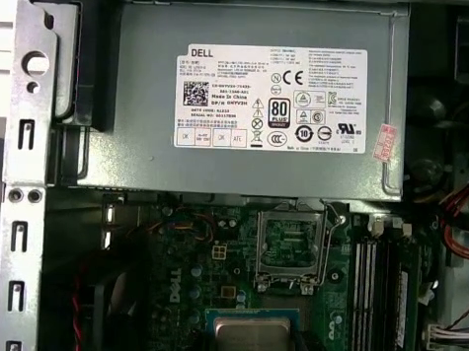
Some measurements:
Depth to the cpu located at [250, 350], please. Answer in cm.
The camera is 15.3 centimeters from the cpu located at [250, 350].
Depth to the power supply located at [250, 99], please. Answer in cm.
The camera is 15.8 centimeters from the power supply located at [250, 99].
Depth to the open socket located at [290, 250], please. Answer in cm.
The camera is 29.9 centimeters from the open socket located at [290, 250].
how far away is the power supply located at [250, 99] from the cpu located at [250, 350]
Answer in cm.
About 10.0 centimeters, straight-line.
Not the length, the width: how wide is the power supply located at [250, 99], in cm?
Just about 7.8 centimeters.
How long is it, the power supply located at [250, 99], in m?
I'd guess 0.118 meters.
